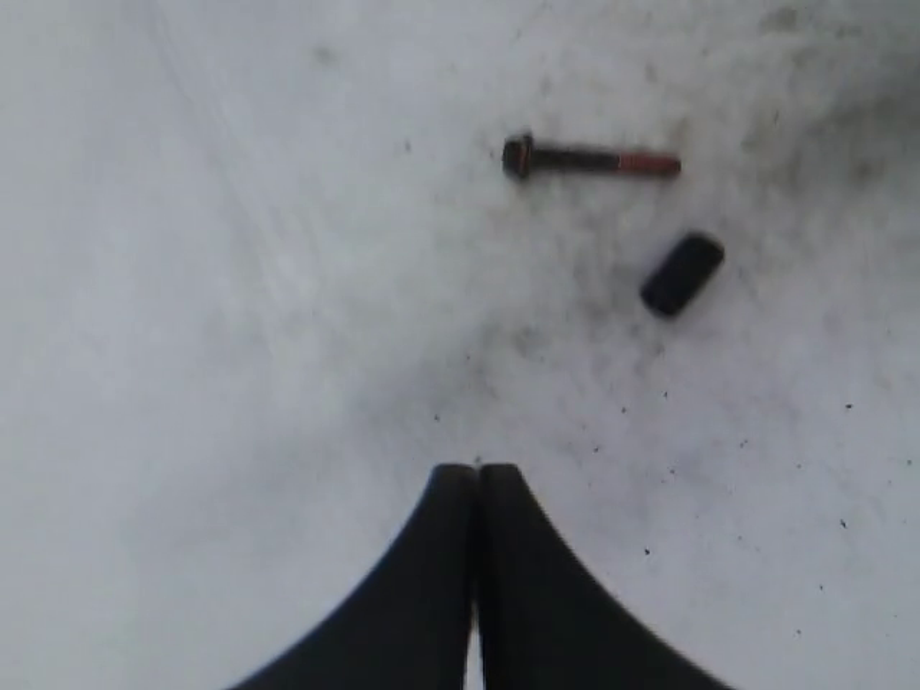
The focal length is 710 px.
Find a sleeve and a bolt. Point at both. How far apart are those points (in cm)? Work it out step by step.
Sleeve: pixel (683, 275), depth ≈ 28.0 cm
Bolt: pixel (590, 160), depth ≈ 29.4 cm
Offset across the image ≈ 5.9 cm
Depth offset = 29.4 − 28.0 = 1.4 cm
Distance = √(offset across the image² + depth offset²) = √(5.9² + 1.4²) = 6.1 cm
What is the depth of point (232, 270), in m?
0.283
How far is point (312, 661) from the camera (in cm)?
6.3
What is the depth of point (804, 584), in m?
0.272
